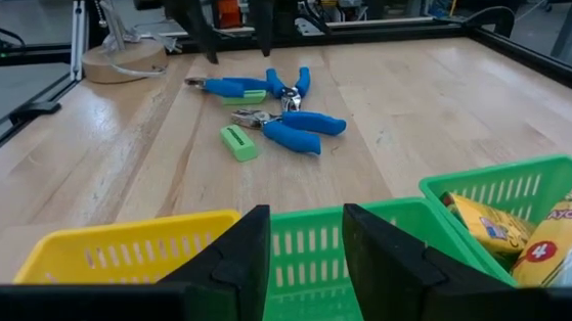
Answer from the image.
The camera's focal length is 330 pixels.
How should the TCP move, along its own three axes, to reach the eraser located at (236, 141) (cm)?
left by 4.9, then down by 4.8, then forward by 23.6

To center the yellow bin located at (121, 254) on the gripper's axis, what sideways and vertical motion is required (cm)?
left by 9.9, then down by 6.2

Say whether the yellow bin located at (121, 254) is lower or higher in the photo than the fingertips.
lower

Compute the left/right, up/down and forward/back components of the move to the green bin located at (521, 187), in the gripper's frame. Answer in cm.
right by 15.5, then down by 3.8, then forward by 10.4

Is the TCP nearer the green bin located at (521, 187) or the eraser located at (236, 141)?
green bin

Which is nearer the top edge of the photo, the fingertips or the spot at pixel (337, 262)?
the fingertips

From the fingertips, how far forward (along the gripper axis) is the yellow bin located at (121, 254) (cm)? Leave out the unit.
6.4

